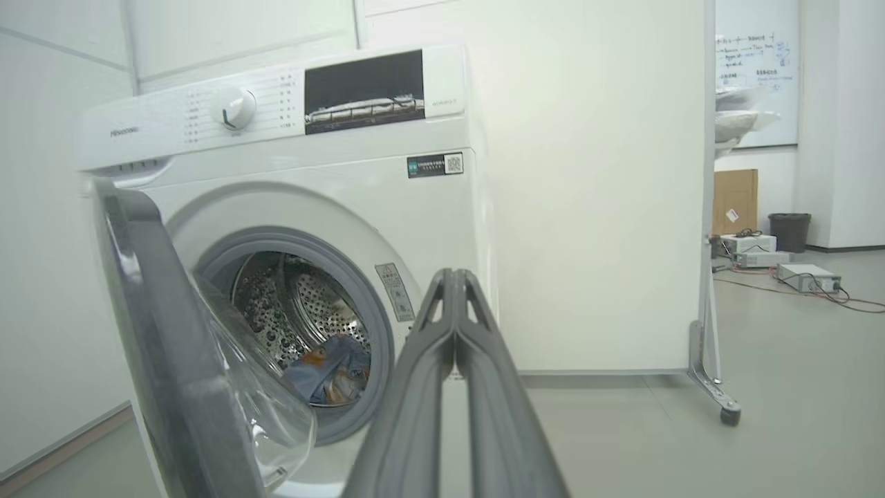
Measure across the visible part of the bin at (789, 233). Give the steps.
True span ≈ 25.6 cm
Endpoints: (769, 233), (807, 233)
Span in the image = 807 − 769 = 38 px
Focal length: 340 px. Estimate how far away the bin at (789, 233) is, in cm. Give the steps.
Depth = focal length × true span ÷ span in the image = 340 × 25.6 ÷ 38 = 229.1 cm
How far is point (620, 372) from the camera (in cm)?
100.8
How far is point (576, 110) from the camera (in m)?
0.860
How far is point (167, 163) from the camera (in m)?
0.384
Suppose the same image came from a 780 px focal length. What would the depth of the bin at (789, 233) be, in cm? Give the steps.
Depth = focal length × true span ÷ span in the image = 780 × 25.6 ÷ 38 = 525.5 cm
